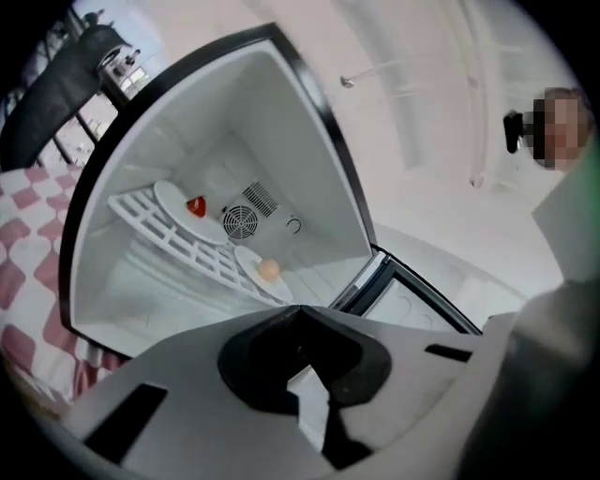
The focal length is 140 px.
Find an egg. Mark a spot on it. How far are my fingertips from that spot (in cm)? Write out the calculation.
Where the fingertips would meet: pixel (309, 302), depth: about 11.0 cm
Egg: pixel (267, 269), depth: about 26.3 cm
Ahead = object depth - fingertip depth = 26.3 - 11.0 = 15.3 cm
Right of the fingertips: about -7.0 cm
Down from the fingertips: about 0.7 cm
Distance = sqrt(ahead^2 + right^2 + down^2) = sqrt(15.3^2 + (-7.0)^2 + 0.7^2) = 16.8 cm
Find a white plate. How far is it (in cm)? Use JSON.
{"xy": [172, 199], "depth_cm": 16.6}
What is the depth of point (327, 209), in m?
0.251
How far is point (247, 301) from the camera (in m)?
0.406
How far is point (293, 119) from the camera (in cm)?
12.4
